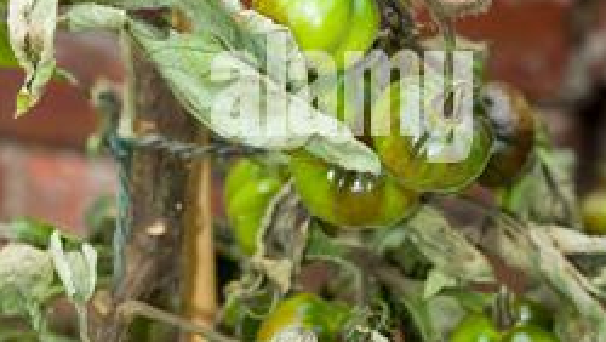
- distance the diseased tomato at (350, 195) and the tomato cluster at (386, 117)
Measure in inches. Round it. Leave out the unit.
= 2
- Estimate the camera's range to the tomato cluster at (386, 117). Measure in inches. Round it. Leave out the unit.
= 42
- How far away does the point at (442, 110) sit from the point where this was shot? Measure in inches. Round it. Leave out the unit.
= 42
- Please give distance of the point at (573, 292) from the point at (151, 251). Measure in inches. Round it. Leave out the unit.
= 8
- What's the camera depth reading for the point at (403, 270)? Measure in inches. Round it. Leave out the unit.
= 48
